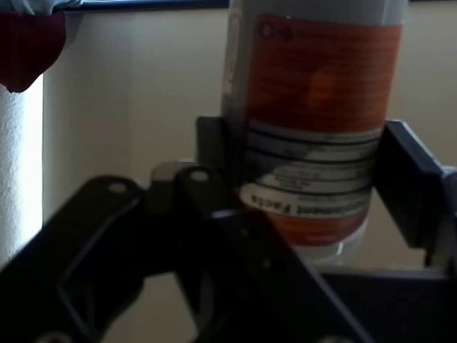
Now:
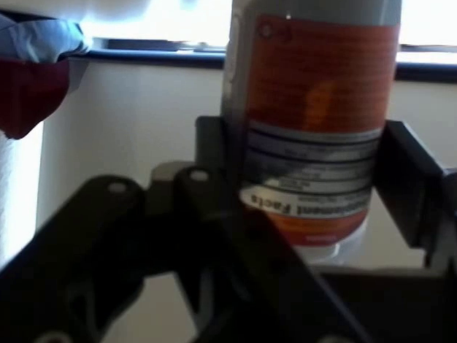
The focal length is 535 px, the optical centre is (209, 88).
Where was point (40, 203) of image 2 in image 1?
[45, 157]
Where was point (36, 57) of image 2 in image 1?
[32, 9]
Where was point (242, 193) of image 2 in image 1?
moved
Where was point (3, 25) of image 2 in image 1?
out of view
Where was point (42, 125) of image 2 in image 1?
[42, 78]
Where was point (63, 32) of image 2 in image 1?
out of view
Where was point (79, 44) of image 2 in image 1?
out of view
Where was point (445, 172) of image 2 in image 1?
on the gripper
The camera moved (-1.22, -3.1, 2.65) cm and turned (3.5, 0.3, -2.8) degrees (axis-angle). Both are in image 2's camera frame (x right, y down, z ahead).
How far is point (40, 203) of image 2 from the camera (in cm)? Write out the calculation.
Match in image 1: (45, 157)
Lens distortion: small
Without the rotation = (45, 157) rotated by (-3.5, -0.3, 2.8) degrees = (36, 182)
Disparity in y = 182 - 203 = -21 px
Pixels from centre = 182 - 88 = 94 px
Depth = (focal length · move down - pixels from centre · move ahead) / disparity = (535 · (-3.1) - 94 · 2.65) / (-21) = (-1658.5 - 249.1) / (-21) = -1907.6 / (-21) = 90.8 cm
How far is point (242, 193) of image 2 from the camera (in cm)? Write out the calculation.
Match in image 1: it moved, so can't triangulate
Estimated depth ≈ 15.4 cm
